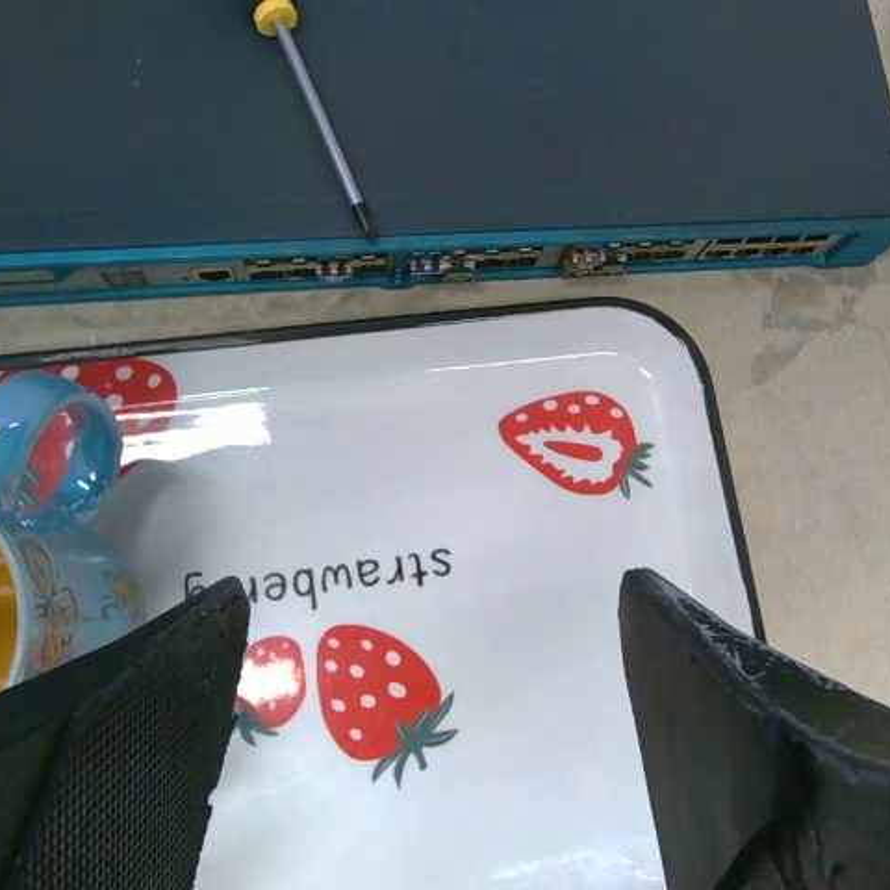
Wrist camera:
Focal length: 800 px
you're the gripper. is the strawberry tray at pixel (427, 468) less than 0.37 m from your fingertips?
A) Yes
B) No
A)
